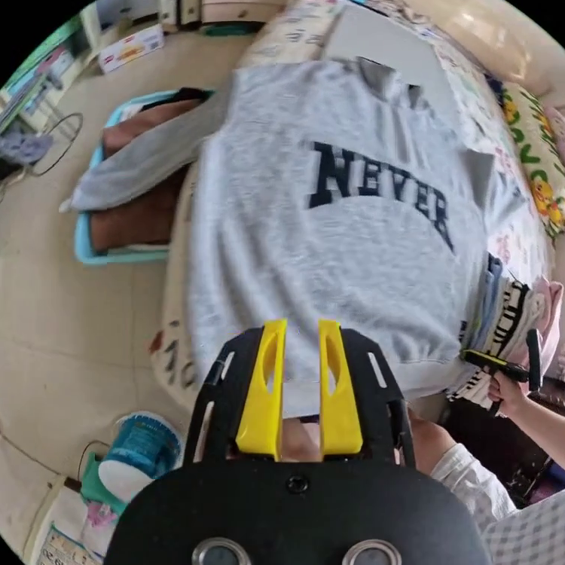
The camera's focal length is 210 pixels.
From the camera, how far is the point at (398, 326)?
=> I'd estimate 0.331 meters.
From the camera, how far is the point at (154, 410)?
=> I'd estimate 0.699 meters.
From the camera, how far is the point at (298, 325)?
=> I'd estimate 0.299 meters.
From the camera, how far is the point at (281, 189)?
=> I'd estimate 0.306 meters.
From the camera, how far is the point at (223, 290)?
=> I'd estimate 0.288 meters.
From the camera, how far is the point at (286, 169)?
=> I'd estimate 0.309 meters.
